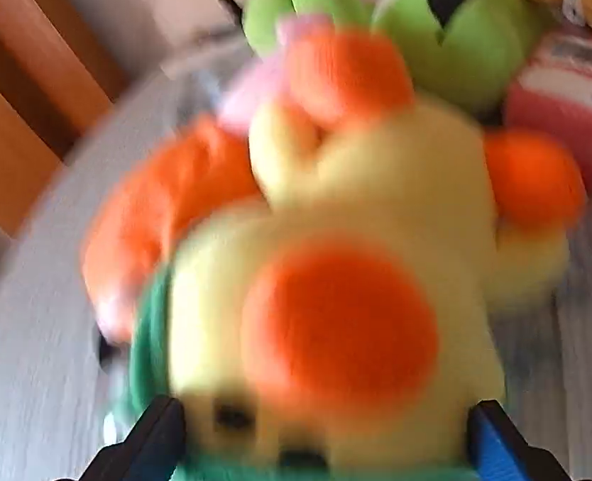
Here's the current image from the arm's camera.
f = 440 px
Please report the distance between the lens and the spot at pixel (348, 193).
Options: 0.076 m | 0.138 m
0.138 m
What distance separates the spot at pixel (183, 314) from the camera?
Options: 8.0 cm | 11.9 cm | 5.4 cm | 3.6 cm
11.9 cm
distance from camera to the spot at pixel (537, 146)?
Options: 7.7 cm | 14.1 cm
14.1 cm
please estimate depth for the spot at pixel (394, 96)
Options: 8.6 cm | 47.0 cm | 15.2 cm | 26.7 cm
15.2 cm
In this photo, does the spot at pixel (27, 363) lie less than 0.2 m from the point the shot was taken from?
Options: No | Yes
No
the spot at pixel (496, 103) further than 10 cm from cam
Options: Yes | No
Yes
